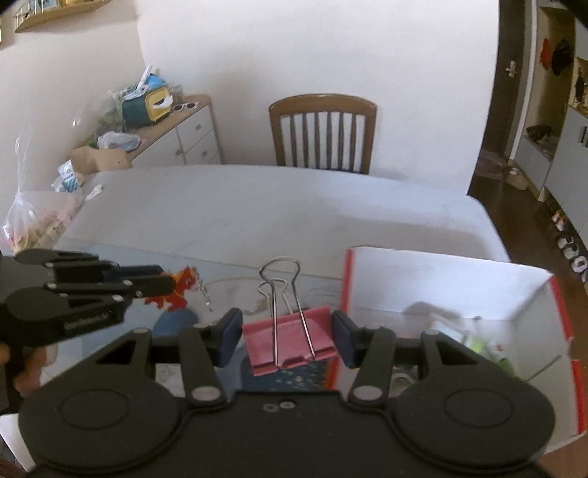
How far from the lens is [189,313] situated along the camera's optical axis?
35.2 cm

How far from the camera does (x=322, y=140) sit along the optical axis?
1151mm

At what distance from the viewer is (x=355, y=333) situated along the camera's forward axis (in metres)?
0.101

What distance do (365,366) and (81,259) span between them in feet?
0.770

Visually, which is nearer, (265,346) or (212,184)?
(265,346)

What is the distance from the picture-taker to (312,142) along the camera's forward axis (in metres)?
1.156

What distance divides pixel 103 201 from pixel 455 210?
0.839m

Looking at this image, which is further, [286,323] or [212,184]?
[212,184]

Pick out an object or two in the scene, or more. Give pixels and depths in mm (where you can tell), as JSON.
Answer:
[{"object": "box", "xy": [441, 286], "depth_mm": 282}, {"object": "white table", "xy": [276, 209], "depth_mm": 502}, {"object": "wooden chair", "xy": [323, 105], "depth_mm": 1004}, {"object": "plastic bag", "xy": [33, 216]}, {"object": "pink binder clip", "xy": [290, 342], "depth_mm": 132}]

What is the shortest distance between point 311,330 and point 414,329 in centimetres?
23.7

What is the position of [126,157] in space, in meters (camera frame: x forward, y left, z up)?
(0.709, 0.505, 0.294)

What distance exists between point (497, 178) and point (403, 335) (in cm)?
250.7

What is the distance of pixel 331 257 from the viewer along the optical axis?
41.1 centimetres

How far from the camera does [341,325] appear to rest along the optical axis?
114 mm

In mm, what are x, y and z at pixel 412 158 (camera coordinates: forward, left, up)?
(1111, -569, 430)

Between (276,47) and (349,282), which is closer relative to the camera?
(349,282)

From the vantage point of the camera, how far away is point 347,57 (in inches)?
33.93

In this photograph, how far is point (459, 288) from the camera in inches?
10.91
